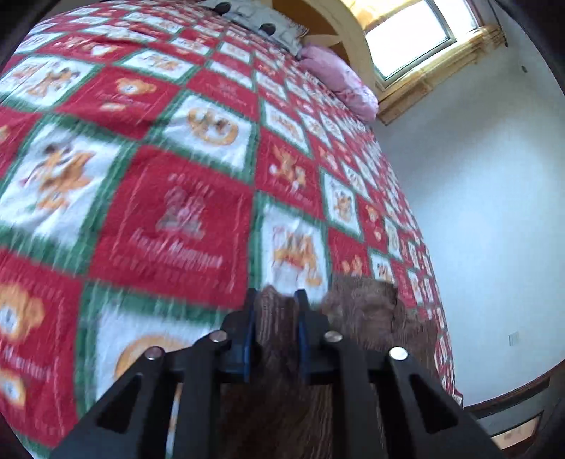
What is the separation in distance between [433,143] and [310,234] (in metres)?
2.106

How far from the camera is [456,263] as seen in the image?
3.839ft

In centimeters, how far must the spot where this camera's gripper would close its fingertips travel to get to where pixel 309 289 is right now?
3.5

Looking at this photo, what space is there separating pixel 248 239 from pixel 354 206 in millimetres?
202

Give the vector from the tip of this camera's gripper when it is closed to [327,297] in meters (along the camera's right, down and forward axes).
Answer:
(0.041, 0.010, 0.035)

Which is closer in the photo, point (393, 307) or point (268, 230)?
point (268, 230)

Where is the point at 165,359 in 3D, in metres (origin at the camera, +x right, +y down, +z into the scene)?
(-0.039, 0.042, 0.061)

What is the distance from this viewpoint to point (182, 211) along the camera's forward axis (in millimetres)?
113

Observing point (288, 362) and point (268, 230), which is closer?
point (288, 362)

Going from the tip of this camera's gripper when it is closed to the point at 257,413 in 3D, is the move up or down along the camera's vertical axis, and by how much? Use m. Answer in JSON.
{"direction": "down", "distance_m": 0.045}

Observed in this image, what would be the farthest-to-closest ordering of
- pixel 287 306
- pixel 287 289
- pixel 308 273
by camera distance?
pixel 308 273
pixel 287 289
pixel 287 306

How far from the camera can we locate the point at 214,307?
10.4 centimetres

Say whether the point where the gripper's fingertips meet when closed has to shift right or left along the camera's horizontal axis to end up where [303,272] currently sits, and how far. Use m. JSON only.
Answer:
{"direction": "right", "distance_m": 0.021}

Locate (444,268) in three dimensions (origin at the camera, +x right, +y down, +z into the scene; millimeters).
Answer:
(1252, 210, 1243)

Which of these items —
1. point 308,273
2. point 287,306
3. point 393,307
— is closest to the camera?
point 287,306

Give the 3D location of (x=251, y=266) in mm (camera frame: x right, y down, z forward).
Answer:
(-15, 15, 130)

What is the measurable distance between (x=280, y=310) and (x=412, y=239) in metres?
0.578

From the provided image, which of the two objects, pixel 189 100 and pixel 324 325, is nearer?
pixel 324 325

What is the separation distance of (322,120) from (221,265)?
43.9cm

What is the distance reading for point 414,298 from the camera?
0.333m

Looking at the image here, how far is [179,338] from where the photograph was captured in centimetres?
8.5

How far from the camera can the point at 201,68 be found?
19.1 cm

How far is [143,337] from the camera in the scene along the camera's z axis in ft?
0.243

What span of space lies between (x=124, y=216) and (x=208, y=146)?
84 millimetres

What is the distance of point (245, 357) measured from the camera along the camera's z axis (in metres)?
0.068

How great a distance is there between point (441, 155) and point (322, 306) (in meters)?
2.052

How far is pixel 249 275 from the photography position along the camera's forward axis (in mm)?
126
